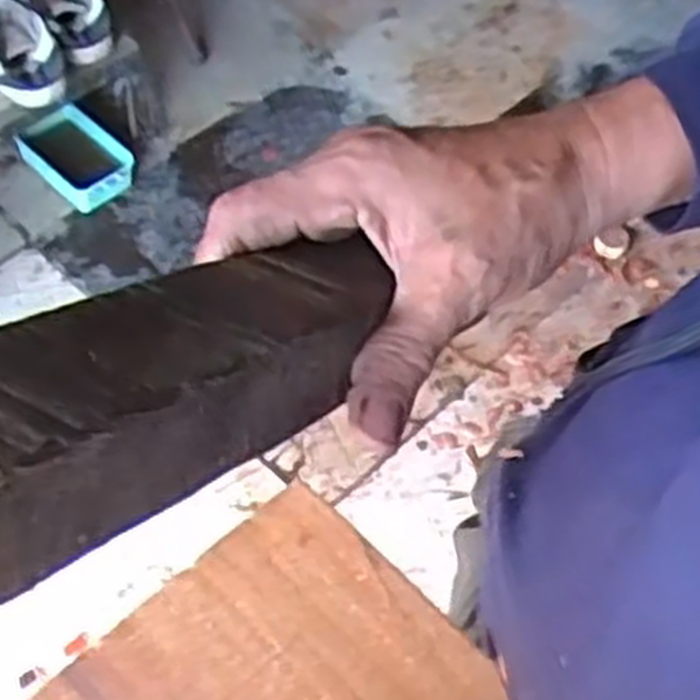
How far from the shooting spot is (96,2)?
56.77 inches

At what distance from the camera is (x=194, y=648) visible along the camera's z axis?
1.242ft

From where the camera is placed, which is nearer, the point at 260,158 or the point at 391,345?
the point at 391,345

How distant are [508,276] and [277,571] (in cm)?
13.6

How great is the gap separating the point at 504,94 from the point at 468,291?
157.3 cm

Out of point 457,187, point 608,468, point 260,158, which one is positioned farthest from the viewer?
point 260,158

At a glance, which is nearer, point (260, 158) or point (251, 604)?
point (251, 604)

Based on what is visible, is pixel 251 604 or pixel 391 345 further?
pixel 251 604

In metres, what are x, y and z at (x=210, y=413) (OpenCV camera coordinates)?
(-0.038, 0.017, 0.294)

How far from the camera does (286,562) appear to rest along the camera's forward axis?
399mm

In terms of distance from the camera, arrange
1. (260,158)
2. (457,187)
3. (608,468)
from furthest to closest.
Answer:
(260,158), (457,187), (608,468)

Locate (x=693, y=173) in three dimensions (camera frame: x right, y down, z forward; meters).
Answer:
(0.124, -0.064, 0.395)

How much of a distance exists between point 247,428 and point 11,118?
3.948ft

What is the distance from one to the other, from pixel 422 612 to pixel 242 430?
12.2 cm

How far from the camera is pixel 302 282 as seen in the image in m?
0.360

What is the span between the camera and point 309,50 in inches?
73.85

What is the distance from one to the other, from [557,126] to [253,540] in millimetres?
185

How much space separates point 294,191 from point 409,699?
178 millimetres

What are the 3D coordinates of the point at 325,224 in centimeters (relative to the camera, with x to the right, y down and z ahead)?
(-0.8, -4.2, 36.6)

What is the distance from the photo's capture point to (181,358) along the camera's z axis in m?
0.297

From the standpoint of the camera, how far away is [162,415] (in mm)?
276

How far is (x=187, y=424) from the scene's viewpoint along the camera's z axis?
0.938ft

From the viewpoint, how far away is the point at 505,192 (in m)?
0.365
